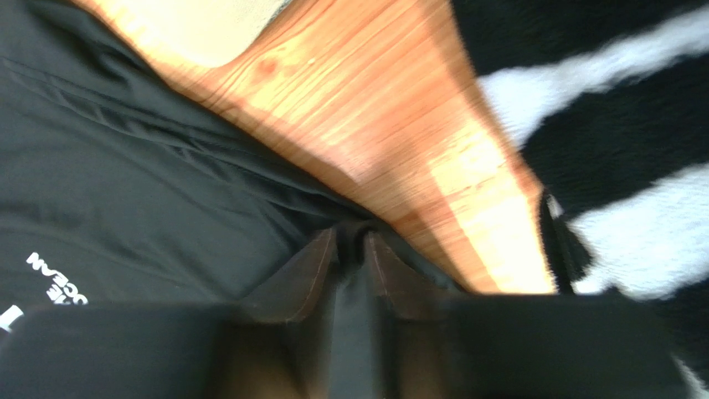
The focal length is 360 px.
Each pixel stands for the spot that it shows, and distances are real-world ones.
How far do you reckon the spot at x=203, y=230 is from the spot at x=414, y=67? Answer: 6.6 in
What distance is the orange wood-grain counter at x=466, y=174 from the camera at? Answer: 7.3 in
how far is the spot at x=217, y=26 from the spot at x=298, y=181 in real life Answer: 3.4 in
